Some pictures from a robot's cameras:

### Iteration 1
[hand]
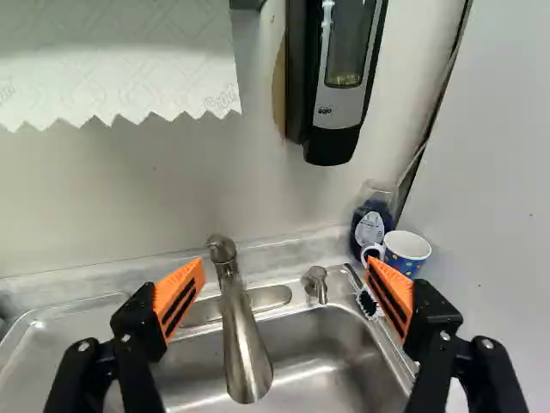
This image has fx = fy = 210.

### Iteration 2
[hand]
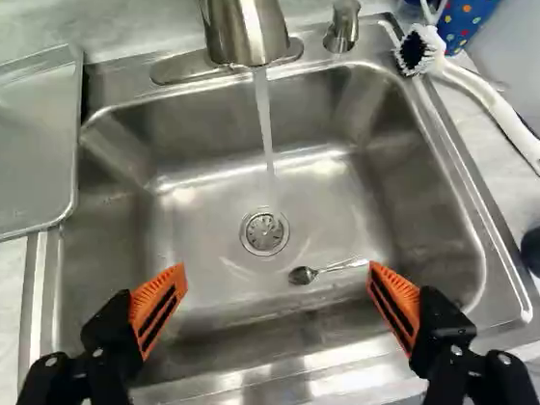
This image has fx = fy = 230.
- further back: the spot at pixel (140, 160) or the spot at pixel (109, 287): the spot at pixel (140, 160)
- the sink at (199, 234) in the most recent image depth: 52 cm
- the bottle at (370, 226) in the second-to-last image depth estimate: 47 cm
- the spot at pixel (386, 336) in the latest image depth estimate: 25 cm
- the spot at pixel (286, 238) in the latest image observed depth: 51 cm
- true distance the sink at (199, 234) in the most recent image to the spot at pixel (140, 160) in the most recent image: 19 cm
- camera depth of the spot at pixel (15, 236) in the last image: 31 cm
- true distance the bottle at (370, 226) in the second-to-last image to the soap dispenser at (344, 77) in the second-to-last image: 31 cm
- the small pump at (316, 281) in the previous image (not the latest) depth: 46 cm
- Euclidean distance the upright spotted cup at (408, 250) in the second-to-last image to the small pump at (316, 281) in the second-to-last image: 20 cm
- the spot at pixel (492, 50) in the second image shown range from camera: 35 cm
